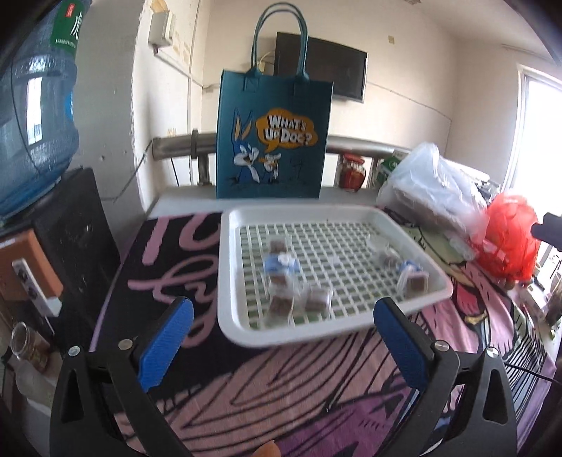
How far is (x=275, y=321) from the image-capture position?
0.202 meters

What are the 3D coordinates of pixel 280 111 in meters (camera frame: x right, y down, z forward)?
(-0.003, -0.276, 0.423)

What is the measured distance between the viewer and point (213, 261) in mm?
297

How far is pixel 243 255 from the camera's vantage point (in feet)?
0.991

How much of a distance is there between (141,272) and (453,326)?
0.453m

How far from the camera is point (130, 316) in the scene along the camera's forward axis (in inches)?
7.72

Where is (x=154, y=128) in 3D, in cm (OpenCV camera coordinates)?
(-32.7, -27.5, 43.0)

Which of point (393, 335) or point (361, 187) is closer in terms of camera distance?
point (393, 335)

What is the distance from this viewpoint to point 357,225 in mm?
406

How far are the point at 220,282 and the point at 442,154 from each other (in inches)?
107.68

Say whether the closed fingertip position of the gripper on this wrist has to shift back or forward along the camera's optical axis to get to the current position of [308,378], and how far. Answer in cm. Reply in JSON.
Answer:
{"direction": "forward", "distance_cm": 4.2}

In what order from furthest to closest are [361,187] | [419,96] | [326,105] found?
[419,96] → [361,187] → [326,105]

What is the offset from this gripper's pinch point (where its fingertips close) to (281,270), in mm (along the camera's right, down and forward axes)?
(-1, 5, 122)

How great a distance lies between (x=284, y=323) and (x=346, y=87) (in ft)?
5.659

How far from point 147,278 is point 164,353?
8.72 inches

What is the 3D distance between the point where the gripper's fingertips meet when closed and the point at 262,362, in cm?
10.5

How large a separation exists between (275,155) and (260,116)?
0.098m

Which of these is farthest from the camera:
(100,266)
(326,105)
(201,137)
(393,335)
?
(201,137)

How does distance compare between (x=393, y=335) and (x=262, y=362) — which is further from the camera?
(x=262, y=362)

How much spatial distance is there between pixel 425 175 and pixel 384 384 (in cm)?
46.2

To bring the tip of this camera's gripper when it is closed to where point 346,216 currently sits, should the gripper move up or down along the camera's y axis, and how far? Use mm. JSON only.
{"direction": "up", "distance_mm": 73}

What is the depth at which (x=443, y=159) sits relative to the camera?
15.10 inches

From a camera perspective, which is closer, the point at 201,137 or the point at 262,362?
the point at 262,362

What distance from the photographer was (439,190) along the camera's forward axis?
423 millimetres

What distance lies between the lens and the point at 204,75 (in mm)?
1106

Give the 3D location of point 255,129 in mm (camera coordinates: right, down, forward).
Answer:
(-59, -232, 431)

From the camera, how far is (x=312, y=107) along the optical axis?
42.1 centimetres
